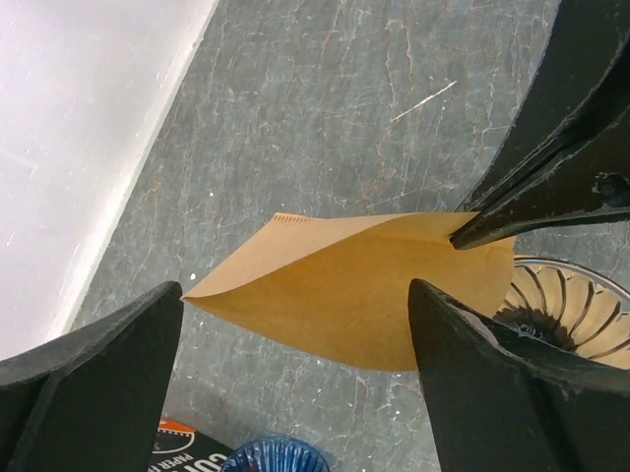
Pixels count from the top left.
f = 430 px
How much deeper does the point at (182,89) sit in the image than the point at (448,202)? 154 mm
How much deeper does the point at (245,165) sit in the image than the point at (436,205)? 90 mm
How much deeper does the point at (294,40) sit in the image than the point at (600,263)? 152 mm
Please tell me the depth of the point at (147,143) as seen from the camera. 549 mm
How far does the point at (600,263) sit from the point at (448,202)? 125 mm
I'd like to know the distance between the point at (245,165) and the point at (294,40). 154 mm
